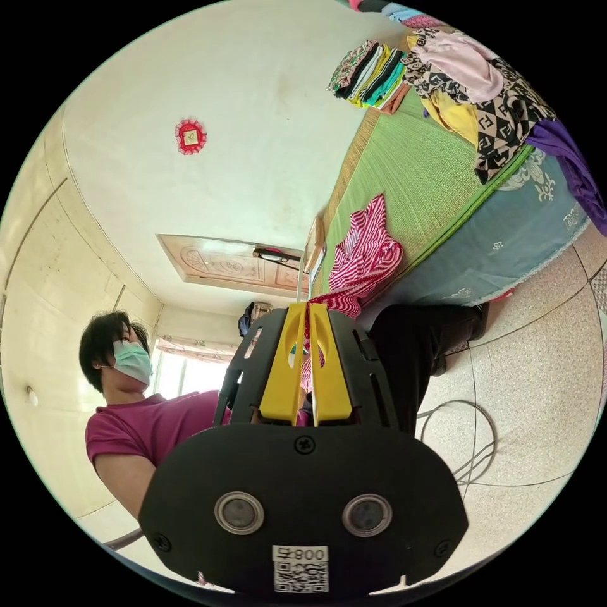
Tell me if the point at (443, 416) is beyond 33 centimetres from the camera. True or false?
true
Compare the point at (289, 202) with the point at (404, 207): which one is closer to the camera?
the point at (404, 207)
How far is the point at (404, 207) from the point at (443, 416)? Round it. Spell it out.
eighty-eight centimetres
